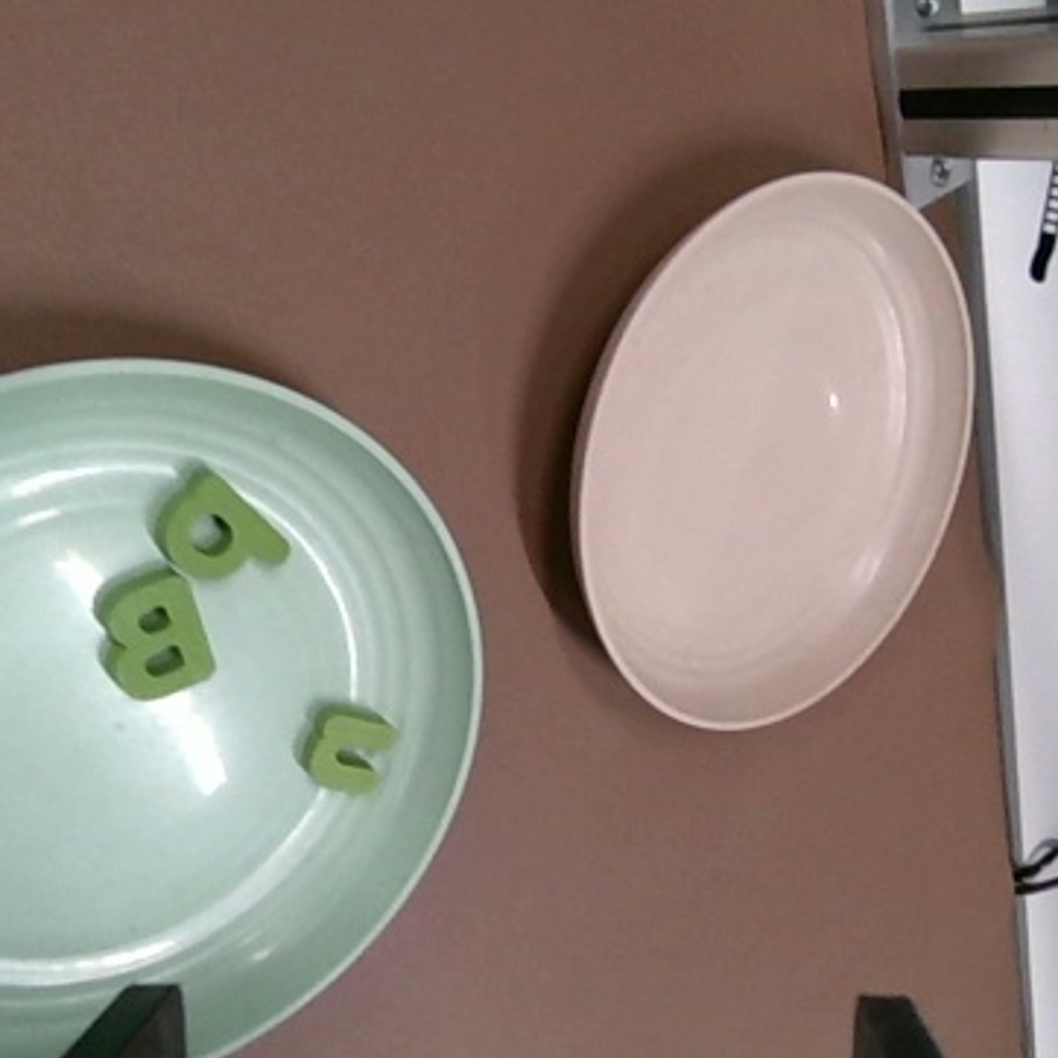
What width must the gripper clear to close on the small green letter at <159, 653>?
Answer: around 2.6 cm
Where along the depth axis is the small green letter at <159, 653>, counting from the camera?
Answer: around 29.6 cm
